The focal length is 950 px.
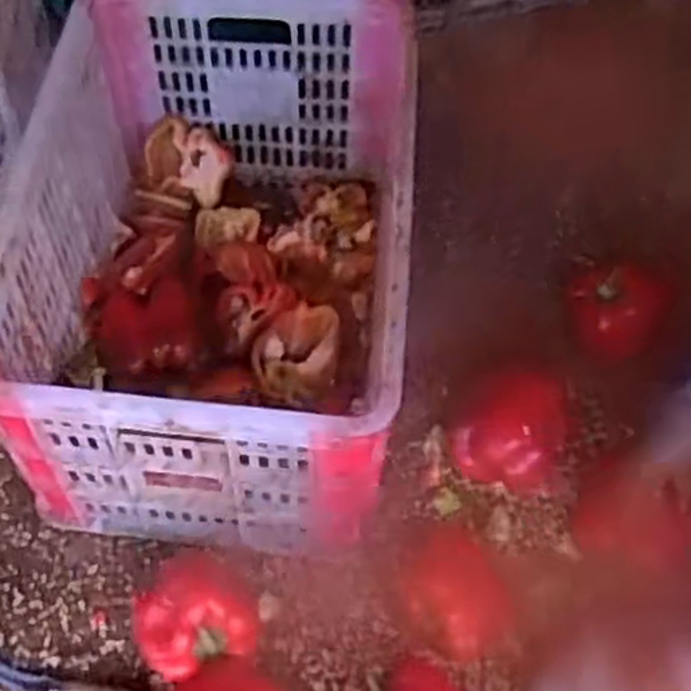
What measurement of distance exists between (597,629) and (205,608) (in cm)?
36.1

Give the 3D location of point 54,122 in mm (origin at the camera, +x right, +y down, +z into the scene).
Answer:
(-296, -225, 926)

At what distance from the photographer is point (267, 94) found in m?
1.12

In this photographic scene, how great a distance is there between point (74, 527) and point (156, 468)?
0.682 ft

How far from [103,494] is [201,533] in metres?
0.11

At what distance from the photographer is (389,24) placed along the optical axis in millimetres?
1017

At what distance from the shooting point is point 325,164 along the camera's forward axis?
119.9cm

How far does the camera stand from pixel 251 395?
3.181 feet

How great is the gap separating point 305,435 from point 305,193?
0.58 meters

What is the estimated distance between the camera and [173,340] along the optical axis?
96.2 cm

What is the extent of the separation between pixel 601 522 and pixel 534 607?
11.9 cm

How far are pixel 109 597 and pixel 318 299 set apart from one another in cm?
40.9

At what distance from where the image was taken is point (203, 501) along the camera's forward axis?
894mm

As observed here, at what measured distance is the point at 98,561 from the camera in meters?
0.96

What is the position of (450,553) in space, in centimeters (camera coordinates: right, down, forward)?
(9.8, 20.2, 95.2)

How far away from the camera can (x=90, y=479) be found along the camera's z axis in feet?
2.86

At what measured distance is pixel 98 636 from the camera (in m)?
0.92

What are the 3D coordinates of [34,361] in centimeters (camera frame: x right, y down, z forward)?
(-30.7, 1.6, 90.3)
